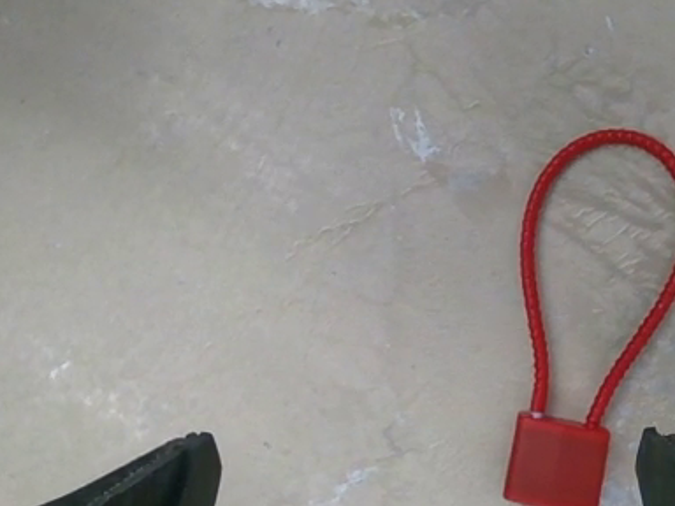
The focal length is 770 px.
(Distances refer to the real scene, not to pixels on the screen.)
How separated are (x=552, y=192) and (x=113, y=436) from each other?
196 millimetres

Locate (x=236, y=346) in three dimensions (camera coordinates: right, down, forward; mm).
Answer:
(-38, 37, 303)

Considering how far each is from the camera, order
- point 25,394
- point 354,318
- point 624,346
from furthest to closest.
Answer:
point 25,394, point 354,318, point 624,346

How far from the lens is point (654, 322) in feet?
0.862

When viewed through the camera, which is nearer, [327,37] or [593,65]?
[593,65]

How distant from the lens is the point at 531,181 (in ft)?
0.922

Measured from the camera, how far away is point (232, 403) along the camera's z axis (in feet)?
0.992

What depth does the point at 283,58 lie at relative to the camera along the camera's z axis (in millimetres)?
304

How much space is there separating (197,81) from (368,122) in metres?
0.070

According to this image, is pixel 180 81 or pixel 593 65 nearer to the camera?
pixel 593 65

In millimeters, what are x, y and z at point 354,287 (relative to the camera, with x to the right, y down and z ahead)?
(7, 13, 294)

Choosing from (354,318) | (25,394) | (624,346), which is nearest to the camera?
(624,346)

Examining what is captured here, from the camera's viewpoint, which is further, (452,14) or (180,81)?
(180,81)

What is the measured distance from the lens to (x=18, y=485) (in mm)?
320

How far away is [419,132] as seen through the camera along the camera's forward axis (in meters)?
0.291

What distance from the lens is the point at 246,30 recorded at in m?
0.308

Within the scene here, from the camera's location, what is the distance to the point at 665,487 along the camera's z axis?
0.123 m

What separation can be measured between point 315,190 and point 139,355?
95 mm

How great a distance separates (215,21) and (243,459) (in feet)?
0.564

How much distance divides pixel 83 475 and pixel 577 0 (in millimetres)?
267

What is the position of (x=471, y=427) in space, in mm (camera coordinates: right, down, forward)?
(51, 66, 282)

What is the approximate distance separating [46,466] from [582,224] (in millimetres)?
231

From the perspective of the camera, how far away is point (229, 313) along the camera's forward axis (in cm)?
30.4
